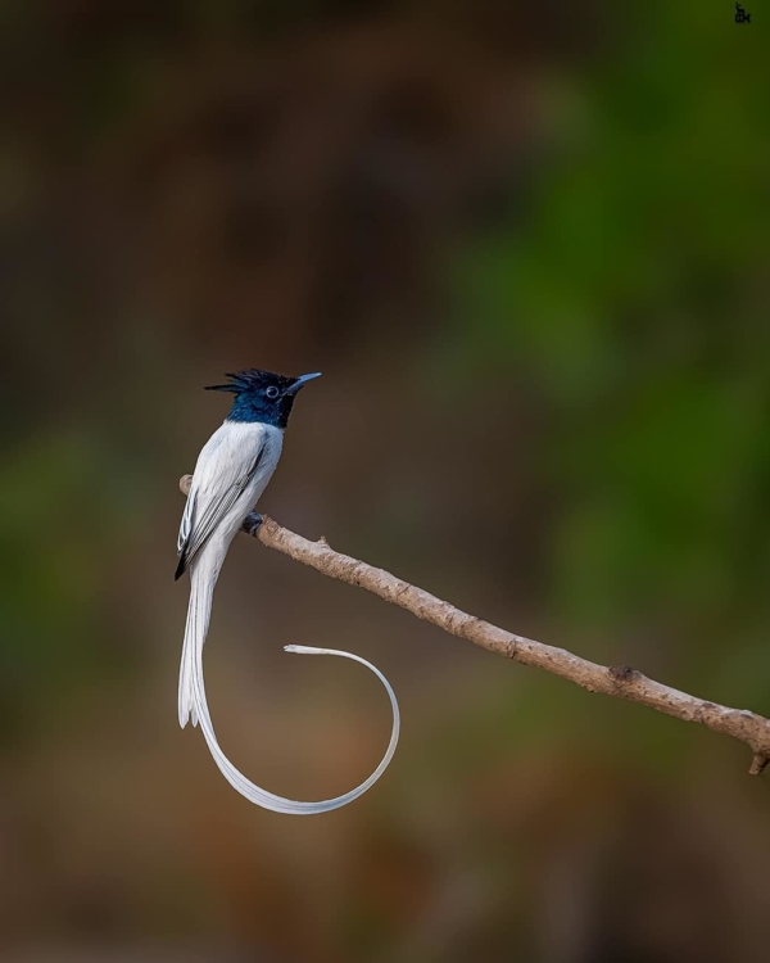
Q1. What's the distance to the bird from the camera position?
A1. 71.0 centimetres.

